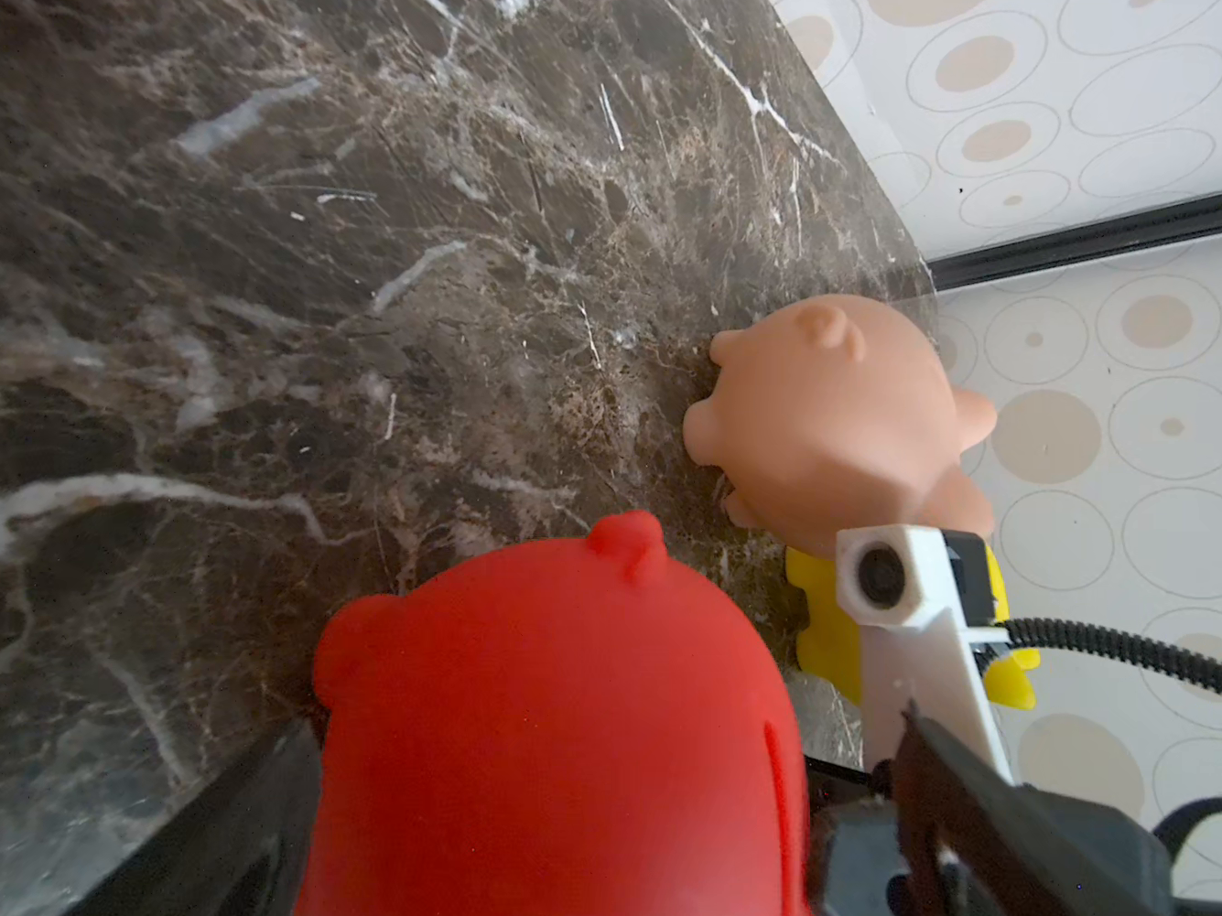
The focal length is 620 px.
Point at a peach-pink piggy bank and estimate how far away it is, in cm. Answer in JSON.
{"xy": [833, 424], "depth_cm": 24.2}
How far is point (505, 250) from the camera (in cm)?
21.1
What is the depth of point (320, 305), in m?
0.159
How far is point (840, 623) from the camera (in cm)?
33.1
